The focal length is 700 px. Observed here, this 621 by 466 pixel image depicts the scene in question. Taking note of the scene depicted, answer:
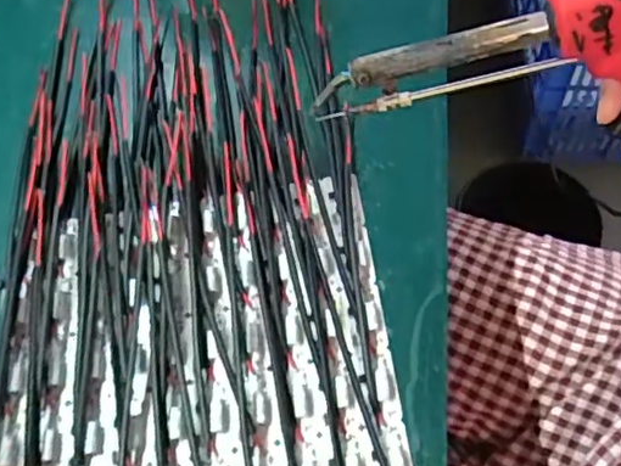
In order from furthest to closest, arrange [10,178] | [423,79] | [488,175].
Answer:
[488,175] > [10,178] > [423,79]

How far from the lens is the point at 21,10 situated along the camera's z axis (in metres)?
0.503

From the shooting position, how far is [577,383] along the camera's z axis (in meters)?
0.434

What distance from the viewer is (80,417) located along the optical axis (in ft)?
1.161

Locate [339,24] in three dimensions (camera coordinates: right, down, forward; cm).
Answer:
(2.0, -14.2, 46.5)

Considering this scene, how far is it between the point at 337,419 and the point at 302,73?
0.714 feet

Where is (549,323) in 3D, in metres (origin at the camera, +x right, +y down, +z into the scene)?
(0.150, 0.056, 0.442)

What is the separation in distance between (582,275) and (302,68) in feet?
0.759

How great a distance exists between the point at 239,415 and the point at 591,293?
0.246m

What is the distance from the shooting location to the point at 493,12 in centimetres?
143.4

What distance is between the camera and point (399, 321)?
0.360m

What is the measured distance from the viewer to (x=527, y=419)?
0.444 metres

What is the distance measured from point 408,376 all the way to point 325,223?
0.302 ft

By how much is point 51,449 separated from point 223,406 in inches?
3.19

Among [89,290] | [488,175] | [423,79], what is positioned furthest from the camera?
[488,175]

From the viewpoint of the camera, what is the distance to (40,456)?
34.5 centimetres

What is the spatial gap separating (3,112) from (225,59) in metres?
0.147

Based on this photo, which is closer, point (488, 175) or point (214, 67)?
point (214, 67)

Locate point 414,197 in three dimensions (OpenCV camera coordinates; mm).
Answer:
(59, -20, 392)

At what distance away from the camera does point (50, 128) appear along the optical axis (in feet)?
1.402

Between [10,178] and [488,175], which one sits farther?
[488,175]

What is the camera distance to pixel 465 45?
0.283m

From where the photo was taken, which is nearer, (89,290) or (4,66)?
(89,290)
